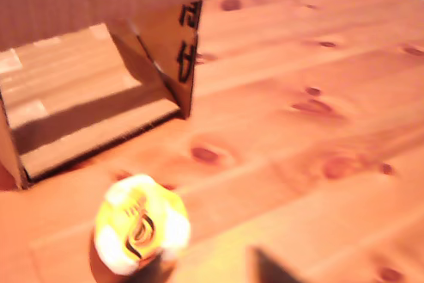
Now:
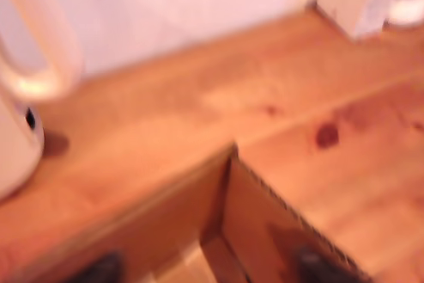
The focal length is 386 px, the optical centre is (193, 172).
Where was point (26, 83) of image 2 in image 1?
out of view
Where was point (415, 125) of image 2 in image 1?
[310, 6]
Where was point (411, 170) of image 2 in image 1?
[304, 28]
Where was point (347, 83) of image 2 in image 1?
out of view
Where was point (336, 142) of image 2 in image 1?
[241, 10]
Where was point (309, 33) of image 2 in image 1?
out of view
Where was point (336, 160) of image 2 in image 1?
[240, 19]
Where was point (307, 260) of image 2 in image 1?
on the gripper
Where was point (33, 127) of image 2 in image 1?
out of view
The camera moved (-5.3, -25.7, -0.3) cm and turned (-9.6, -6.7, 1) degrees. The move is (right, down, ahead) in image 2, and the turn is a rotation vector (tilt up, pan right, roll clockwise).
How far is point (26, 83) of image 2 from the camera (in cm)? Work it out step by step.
Same point in image 1: out of view, so can't triangulate
Estimated depth: about 33.0 cm
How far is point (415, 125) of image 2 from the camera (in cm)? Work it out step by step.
Same point in image 1: (310, 6)
Lens distortion: small
Corrected for the turn = (310, 6) rotated by (9.6, 6.7, -1) degrees = (372, -91)
Disparity in y = -91 - 125 = -216 px
Pixels from centre = -91 - 172 = -263 px
Depth = (focal length * move down - pixels from centre * move ahead) / disparity = (386 * (-25.7) - (-263) * (-0.3)) / (-216) = (-9920.2 - 78.9) / (-216) = -9999.1 / (-216) = 46.3 cm
